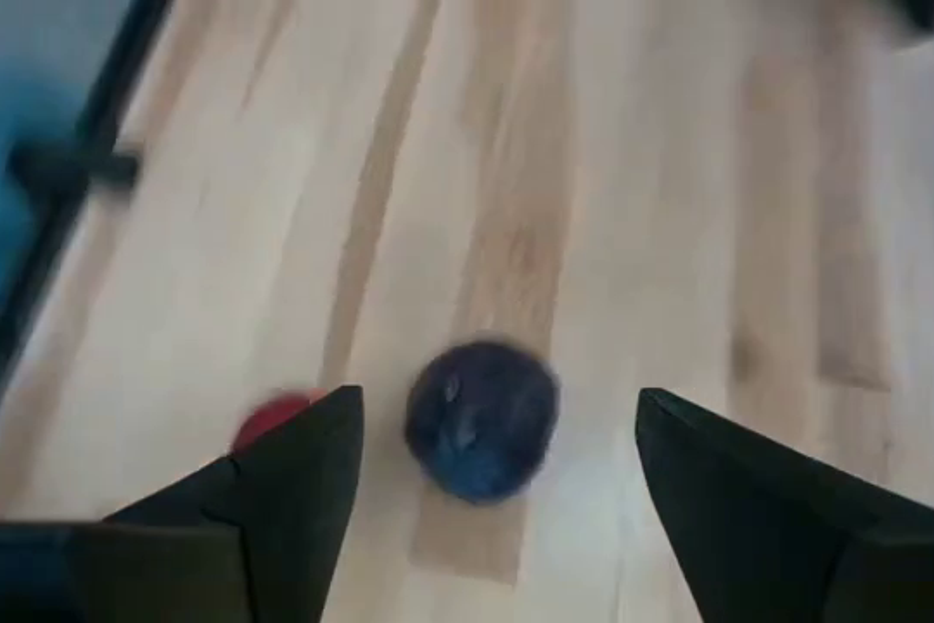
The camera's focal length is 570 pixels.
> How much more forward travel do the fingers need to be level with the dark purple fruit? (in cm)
7.8
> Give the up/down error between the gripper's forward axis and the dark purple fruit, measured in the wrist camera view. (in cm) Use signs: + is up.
-5.0
